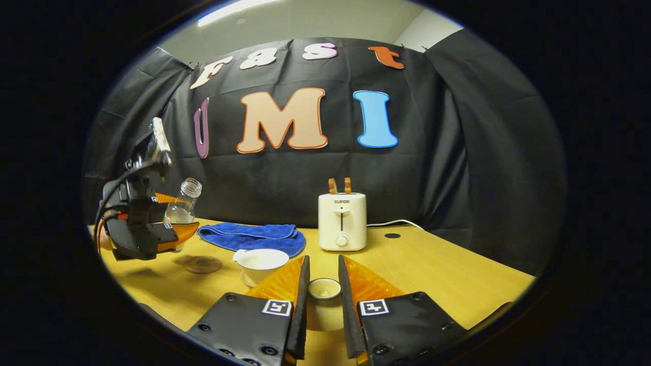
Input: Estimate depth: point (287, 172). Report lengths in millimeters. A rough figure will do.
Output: ~645 mm
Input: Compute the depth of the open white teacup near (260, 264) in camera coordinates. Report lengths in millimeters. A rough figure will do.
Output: ~220 mm
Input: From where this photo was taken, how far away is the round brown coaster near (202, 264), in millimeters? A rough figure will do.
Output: ~249 mm
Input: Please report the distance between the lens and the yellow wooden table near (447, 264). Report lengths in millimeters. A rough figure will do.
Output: ~241 mm
